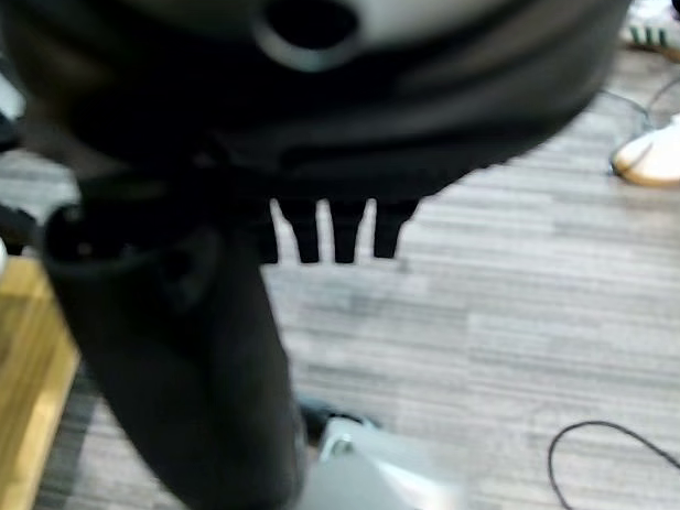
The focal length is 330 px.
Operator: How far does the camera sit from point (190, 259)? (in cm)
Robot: 6.1 centimetres
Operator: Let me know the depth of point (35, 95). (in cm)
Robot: 4.8 centimetres
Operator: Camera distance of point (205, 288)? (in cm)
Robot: 6.4 centimetres
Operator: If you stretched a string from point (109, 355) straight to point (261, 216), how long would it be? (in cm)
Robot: 4.1 centimetres
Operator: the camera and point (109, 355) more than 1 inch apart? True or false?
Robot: True
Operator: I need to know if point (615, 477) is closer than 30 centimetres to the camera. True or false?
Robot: False
